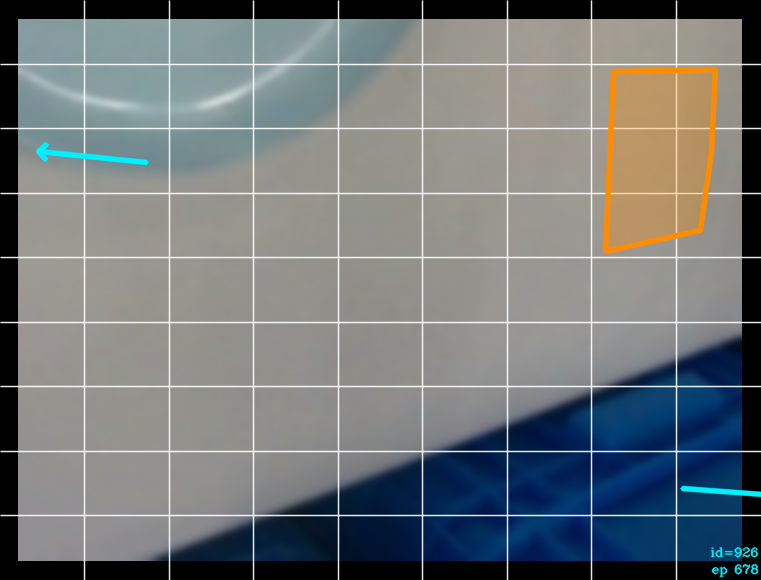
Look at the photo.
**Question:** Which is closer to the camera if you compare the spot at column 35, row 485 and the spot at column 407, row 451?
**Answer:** the spot at column 35, row 485

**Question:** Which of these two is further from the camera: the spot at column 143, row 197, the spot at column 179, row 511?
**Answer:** the spot at column 179, row 511

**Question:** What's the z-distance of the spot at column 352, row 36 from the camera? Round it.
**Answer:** 31 centimetres

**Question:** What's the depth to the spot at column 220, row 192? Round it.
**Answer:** 31 centimetres

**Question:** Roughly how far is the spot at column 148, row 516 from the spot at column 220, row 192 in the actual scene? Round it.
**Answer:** 12 centimetres

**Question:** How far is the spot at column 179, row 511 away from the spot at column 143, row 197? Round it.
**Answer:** 13 centimetres

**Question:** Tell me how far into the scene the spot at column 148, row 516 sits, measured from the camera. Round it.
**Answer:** 36 centimetres

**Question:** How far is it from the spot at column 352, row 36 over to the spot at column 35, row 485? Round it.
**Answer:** 18 centimetres

